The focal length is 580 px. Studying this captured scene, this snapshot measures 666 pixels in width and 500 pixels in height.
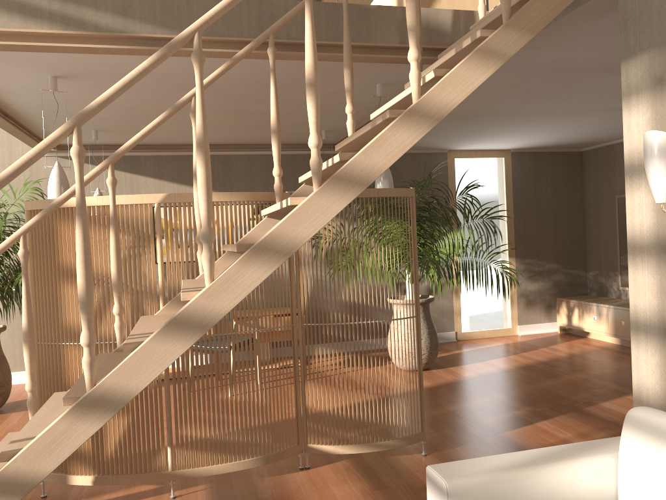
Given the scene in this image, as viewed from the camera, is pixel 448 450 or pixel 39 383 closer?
pixel 39 383

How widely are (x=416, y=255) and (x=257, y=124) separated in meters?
2.61

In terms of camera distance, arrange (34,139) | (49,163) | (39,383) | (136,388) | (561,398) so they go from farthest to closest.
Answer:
(49,163)
(34,139)
(561,398)
(39,383)
(136,388)

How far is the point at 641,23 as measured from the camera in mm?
2378

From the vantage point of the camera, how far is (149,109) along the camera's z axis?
468cm

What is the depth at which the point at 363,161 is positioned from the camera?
7.27 feet

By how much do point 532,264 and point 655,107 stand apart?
543 centimetres

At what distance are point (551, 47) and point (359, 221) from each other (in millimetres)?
3837

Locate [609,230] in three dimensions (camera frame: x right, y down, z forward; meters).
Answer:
(3.50, -0.24, 7.31)

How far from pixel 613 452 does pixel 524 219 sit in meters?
5.82

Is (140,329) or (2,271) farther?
(2,271)

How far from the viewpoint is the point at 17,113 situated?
4.62 meters

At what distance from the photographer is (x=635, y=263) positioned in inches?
97.4

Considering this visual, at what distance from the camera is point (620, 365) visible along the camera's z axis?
5.61 meters

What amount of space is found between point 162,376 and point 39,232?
312cm

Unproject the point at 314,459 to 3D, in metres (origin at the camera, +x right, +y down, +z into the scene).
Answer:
(-0.11, 1.30, 3.58)

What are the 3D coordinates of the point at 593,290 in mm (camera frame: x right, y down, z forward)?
(3453, 530, 7646)

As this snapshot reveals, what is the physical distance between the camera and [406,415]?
4.36 m

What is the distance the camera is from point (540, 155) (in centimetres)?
756

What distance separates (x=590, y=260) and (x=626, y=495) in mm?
6313

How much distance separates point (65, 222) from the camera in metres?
3.10

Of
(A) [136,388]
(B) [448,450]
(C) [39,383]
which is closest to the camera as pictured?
(A) [136,388]

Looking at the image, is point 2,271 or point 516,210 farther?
point 516,210
